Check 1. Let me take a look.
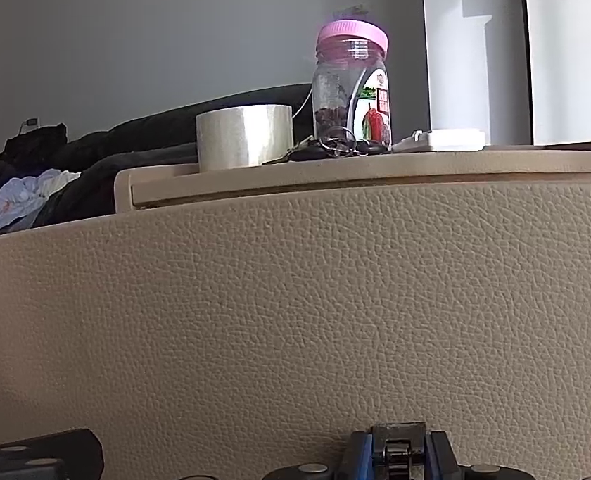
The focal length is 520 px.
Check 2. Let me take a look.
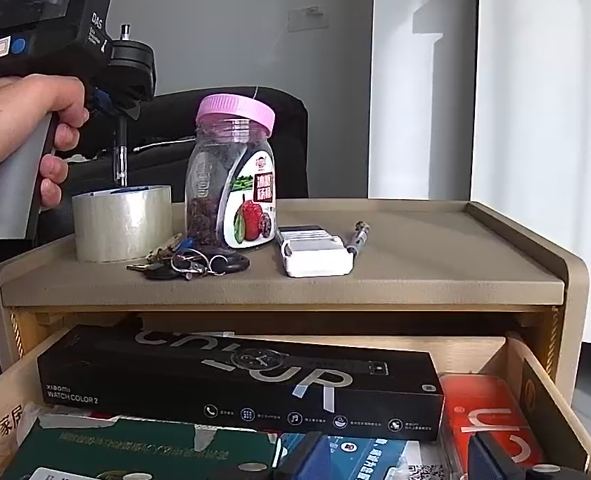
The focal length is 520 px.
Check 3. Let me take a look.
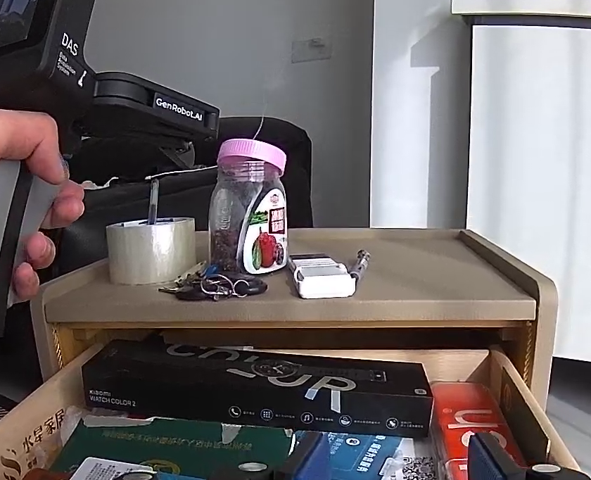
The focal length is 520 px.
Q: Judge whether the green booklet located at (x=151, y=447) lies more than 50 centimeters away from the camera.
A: No.
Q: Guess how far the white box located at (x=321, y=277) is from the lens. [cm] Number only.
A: 39.4
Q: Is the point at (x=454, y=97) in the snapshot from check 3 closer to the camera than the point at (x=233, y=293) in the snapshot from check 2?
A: No.
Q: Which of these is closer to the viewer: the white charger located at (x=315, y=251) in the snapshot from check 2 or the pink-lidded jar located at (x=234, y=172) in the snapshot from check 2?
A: white charger
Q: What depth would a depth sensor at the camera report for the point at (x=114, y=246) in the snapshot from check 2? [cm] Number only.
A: 41.1
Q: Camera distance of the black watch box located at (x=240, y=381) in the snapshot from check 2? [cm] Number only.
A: 31.3
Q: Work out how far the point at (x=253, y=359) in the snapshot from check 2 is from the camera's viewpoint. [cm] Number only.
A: 34.1
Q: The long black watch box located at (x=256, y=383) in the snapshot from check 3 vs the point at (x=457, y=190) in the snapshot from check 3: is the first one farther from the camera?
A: No.
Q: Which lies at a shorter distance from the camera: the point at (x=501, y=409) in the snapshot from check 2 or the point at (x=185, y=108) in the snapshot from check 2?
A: point at (x=501, y=409) in the snapshot from check 2
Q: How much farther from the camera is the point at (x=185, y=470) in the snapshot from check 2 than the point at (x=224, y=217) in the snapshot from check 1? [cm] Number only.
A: 12.3
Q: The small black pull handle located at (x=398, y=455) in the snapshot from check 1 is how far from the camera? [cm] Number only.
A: 11.9
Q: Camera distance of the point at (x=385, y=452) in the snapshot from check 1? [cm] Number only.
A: 12.1
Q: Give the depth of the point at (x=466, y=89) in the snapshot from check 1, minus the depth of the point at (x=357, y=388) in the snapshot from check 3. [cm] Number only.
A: 84.6
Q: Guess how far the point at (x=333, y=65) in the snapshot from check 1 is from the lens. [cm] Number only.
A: 44.5
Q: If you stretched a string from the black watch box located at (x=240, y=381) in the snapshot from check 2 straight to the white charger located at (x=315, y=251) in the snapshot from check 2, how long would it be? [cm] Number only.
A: 9.4
